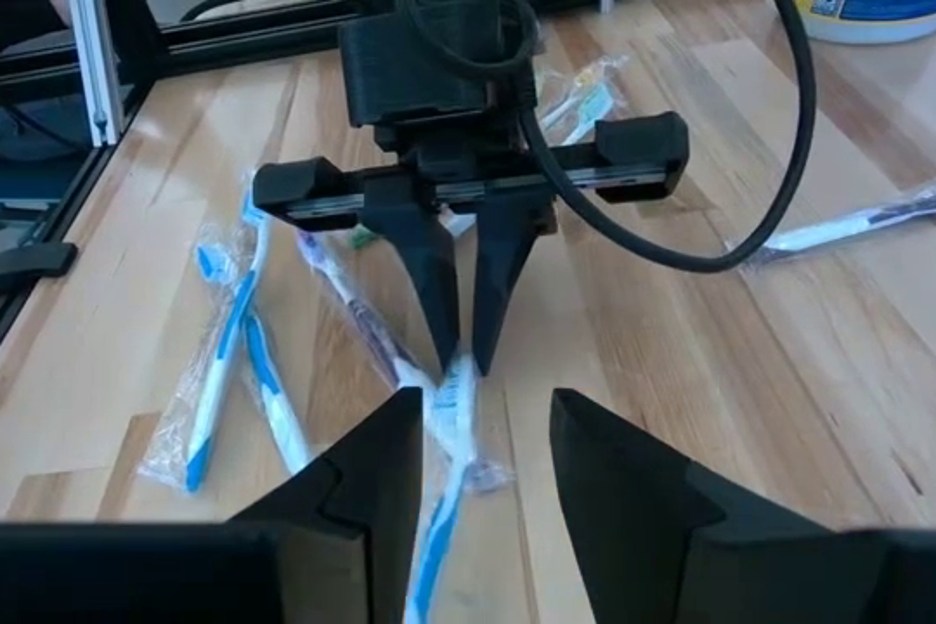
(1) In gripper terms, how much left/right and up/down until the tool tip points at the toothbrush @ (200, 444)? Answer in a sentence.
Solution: Centering the claw on the toothbrush @ (200, 444) means moving it 11 cm left and 8 cm down.
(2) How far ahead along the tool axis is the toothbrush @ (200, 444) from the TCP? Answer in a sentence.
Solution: Along where the gripper points, the separation between its tips and the toothbrush @ (200, 444) is 11 cm.
